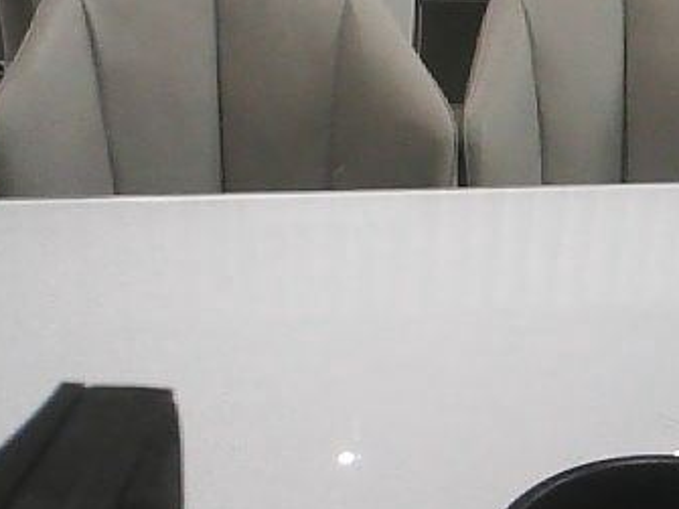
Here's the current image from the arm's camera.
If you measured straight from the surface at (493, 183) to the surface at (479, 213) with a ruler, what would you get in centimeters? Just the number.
26

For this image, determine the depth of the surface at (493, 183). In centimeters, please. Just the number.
112

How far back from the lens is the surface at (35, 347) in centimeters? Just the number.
66

